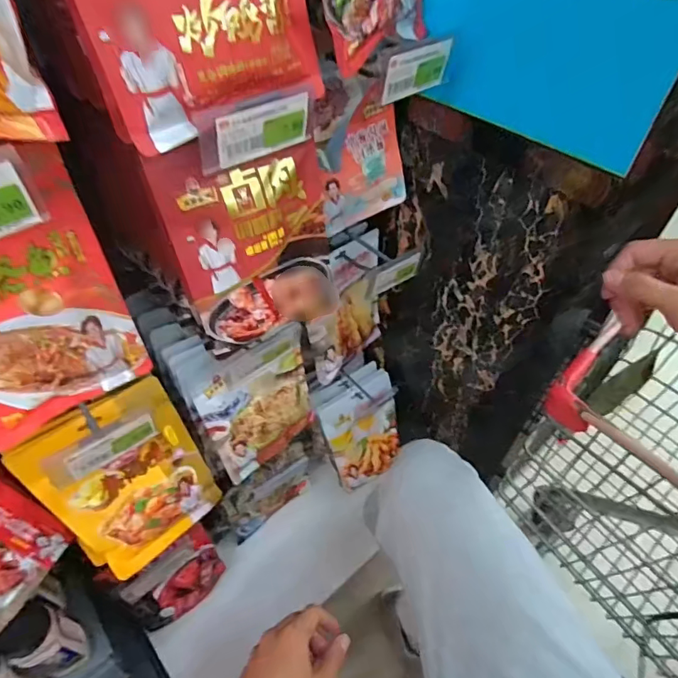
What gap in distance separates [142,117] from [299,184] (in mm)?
166

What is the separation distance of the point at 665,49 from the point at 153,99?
0.389 m

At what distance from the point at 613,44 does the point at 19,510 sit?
28.20 inches

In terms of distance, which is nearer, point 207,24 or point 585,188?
point 207,24

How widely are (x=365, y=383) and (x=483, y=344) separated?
0.287 meters

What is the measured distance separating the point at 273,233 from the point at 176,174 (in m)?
0.106

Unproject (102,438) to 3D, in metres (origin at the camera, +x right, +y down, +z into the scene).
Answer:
(-0.216, 0.091, 0.430)

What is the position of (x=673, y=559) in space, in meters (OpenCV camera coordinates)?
(0.463, 0.305, 0.654)

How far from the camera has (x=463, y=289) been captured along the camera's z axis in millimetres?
673

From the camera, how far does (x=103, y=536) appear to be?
0.541 m

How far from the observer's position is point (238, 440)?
63.7 cm

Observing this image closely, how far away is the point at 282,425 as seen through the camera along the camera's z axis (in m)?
0.682

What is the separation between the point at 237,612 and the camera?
2.922 ft

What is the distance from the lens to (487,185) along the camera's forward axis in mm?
561

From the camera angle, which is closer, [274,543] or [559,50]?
[559,50]

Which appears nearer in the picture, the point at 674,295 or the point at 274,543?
the point at 674,295

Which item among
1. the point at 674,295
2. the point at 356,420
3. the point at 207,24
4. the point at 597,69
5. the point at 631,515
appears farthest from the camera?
the point at 356,420

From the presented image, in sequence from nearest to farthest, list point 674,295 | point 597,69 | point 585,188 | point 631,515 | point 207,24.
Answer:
point 207,24, point 674,295, point 597,69, point 585,188, point 631,515

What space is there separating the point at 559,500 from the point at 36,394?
2.216ft

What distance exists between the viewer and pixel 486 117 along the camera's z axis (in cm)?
50.8

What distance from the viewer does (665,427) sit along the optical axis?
77.7 centimetres

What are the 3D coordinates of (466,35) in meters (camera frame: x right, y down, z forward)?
(0.130, -0.309, 0.481)

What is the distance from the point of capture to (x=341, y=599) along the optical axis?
1.050m
